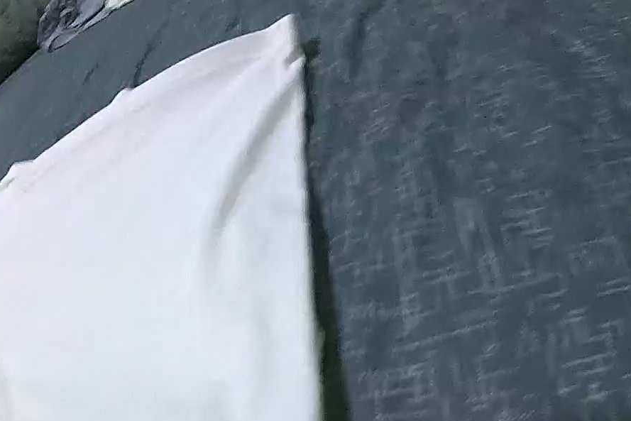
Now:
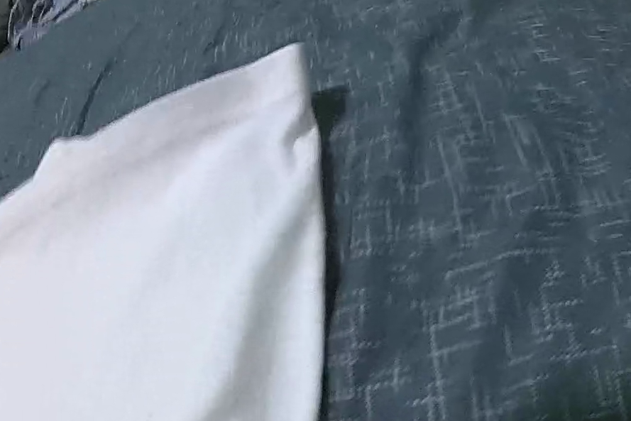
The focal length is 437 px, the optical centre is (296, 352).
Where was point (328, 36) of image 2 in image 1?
[306, 17]
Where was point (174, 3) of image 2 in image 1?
[194, 5]
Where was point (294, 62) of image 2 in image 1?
[290, 23]
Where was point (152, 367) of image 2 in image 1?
[208, 173]
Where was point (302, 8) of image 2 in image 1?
[290, 1]
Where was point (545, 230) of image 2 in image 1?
[424, 86]
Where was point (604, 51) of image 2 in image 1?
[480, 1]
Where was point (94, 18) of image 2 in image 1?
[123, 20]
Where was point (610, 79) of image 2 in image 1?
[479, 15]
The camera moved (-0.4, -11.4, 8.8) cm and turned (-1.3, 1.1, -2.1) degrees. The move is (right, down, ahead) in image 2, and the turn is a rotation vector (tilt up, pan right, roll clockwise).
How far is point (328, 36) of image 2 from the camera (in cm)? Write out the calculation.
In image 1: (306, 17)
Lens distortion: too large to triangulate
Depth ≈ 18.5 cm
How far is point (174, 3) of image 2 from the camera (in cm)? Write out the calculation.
In image 1: (194, 5)
Lens distortion: too large to triangulate
Depth ≈ 29.3 cm
